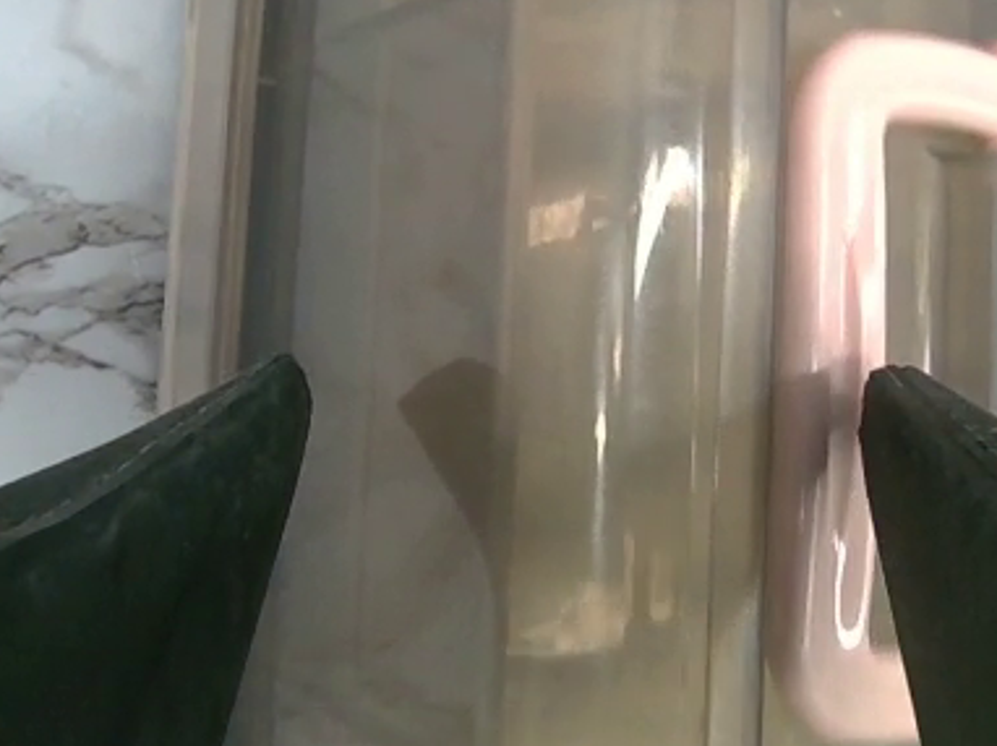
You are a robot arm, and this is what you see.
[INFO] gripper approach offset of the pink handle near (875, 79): 4.3 cm
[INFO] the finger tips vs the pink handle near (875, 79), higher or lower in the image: lower
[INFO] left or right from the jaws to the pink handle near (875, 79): right
